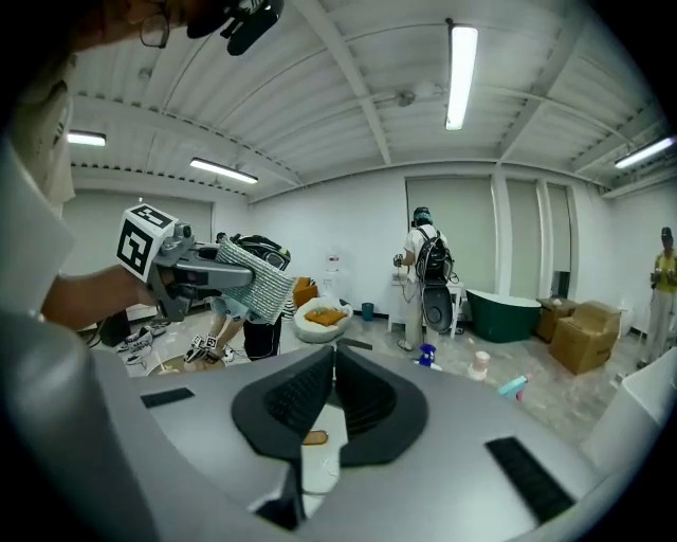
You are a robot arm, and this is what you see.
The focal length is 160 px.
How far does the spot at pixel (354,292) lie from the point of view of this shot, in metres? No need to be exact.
Roughly 2.99m.
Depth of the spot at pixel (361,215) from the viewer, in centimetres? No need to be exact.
I'd say 284cm.
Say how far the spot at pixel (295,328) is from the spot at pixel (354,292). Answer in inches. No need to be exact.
They're about 51in apart.
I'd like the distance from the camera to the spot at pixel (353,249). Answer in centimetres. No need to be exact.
That's 294cm.
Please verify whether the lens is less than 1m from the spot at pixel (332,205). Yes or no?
No.
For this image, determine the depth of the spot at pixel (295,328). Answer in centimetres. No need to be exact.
222cm.
